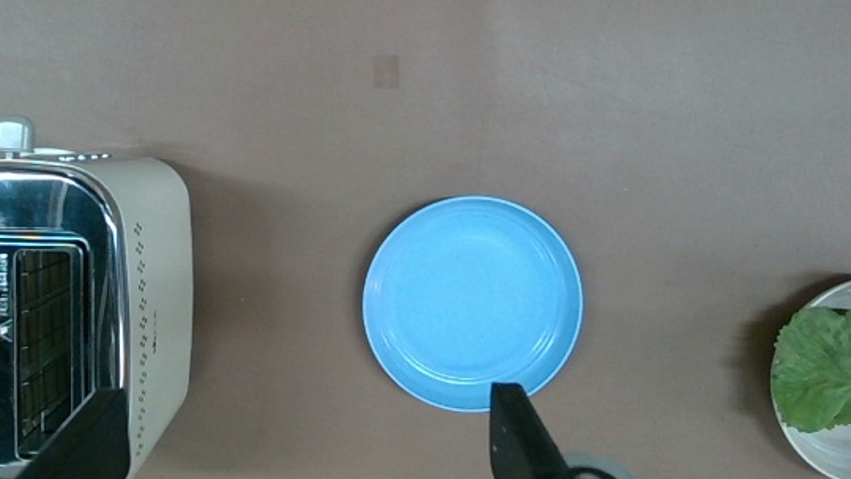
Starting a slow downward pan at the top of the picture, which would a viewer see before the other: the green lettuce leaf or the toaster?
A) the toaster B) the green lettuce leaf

A) the toaster

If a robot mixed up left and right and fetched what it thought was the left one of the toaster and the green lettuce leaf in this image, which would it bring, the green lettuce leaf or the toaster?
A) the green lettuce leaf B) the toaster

A) the green lettuce leaf

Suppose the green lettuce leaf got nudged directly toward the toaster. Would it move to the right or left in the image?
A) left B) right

A) left

